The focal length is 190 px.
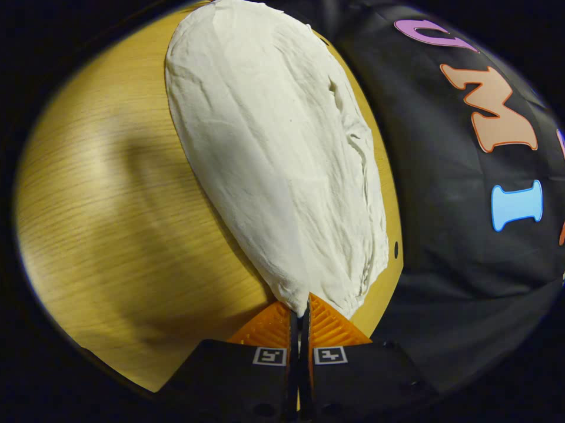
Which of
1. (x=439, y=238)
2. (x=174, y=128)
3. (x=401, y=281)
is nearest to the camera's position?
(x=174, y=128)

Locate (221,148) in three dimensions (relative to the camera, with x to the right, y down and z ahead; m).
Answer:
(-0.036, -0.042, 0.100)

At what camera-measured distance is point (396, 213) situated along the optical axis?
519 millimetres

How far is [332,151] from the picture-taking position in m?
0.183

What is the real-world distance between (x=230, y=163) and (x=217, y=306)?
0.095 m

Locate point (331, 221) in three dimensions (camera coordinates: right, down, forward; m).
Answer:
(0.046, 0.011, 0.174)

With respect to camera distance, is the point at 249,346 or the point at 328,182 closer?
the point at 249,346

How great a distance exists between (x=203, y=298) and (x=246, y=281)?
3.1cm

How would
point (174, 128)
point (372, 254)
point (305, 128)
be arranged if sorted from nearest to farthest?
point (174, 128) → point (305, 128) → point (372, 254)

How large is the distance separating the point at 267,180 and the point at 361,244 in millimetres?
150

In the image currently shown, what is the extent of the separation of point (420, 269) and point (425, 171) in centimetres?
41.5

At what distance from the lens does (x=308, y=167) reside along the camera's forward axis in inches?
6.34

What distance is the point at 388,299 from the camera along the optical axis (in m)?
0.399

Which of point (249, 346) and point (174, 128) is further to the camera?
point (174, 128)

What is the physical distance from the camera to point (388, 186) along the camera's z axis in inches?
18.67

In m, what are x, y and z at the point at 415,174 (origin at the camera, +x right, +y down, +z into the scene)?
(0.422, -0.141, 0.485)

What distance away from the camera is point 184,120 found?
8.6 centimetres

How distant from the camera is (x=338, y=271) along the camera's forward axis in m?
0.162

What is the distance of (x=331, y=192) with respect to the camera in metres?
0.180

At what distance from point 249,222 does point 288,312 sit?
2.76 inches

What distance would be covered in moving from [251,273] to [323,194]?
103 mm

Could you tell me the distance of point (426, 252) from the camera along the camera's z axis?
51.4cm
